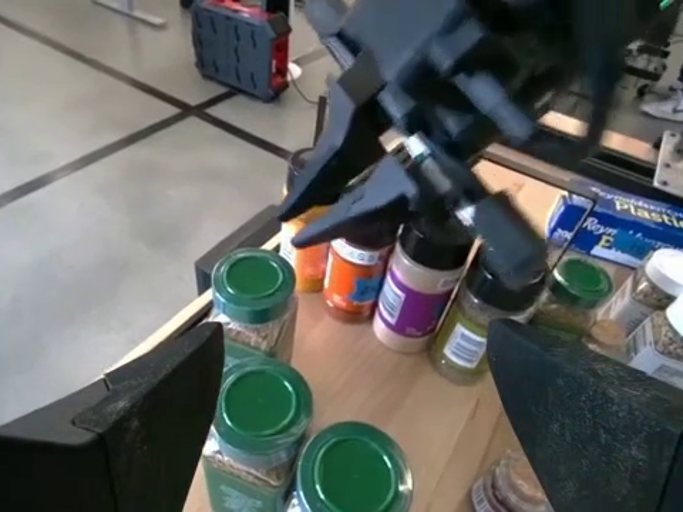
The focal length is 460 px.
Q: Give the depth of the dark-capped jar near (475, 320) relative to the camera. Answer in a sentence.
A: The distance between the camera and the dark-capped jar near (475, 320) comes out to 29.4 cm.
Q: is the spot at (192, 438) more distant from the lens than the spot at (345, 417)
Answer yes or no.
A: No.
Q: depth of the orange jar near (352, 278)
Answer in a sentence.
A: The orange jar near (352, 278) lies at roughly 32.8 cm from the camera.
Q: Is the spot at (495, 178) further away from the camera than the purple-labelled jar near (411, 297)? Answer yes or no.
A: Yes.
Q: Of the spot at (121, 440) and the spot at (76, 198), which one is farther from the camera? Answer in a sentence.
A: Between the spot at (76, 198) and the spot at (121, 440), the more distant from the lens is the spot at (76, 198).
